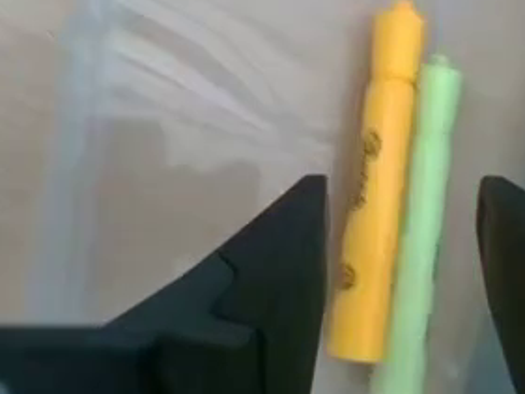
the yellow marker at 372,230 grasp width (cm) = 1.5
the yellow marker at 372,230 longest dimension (cm) = 12.1
the green marker at 397,385 depth value (cm) = 20.0
point-to-point distance the green marker at 397,385–the yellow marker at 372,230 (cm) = 5.2
